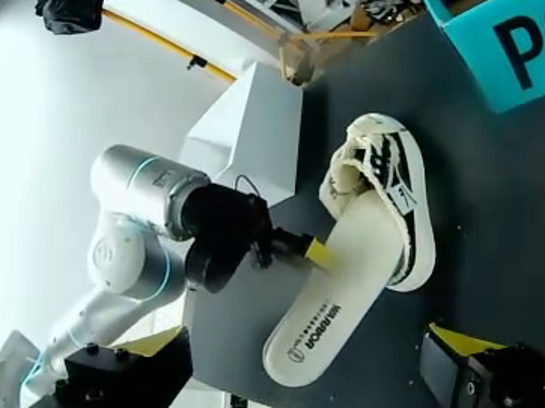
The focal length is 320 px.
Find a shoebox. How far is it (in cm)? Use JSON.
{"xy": [529, 39], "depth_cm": 22.0}
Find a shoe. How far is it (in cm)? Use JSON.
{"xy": [378, 157], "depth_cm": 35.7}
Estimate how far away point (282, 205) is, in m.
0.622
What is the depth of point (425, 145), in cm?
40.7
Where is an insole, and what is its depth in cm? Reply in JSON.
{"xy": [365, 243], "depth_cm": 33.1}
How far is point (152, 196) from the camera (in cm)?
35.7
